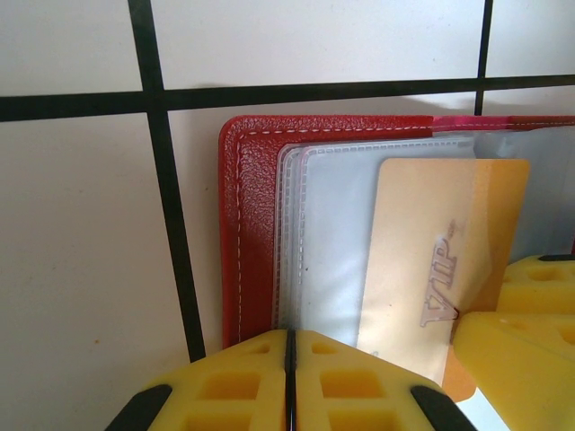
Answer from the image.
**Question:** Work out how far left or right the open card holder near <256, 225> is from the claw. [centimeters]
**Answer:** Left: 0.8 centimetres

